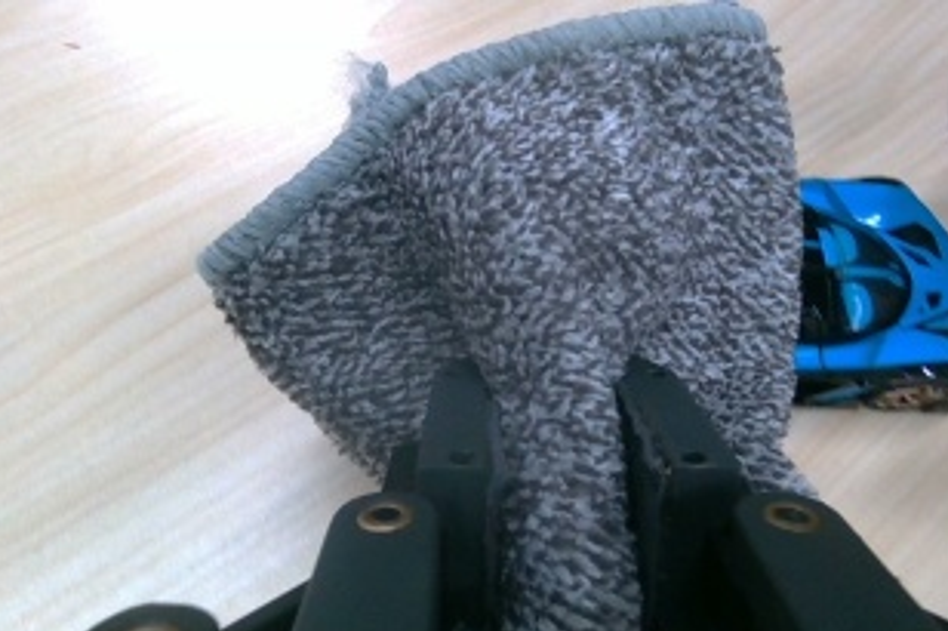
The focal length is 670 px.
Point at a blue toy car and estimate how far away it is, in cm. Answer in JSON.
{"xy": [891, 349], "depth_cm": 17.8}
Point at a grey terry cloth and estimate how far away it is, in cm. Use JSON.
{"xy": [537, 220], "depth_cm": 8.7}
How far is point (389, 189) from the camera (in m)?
0.093
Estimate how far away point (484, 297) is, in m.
0.088
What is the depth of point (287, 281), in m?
0.097
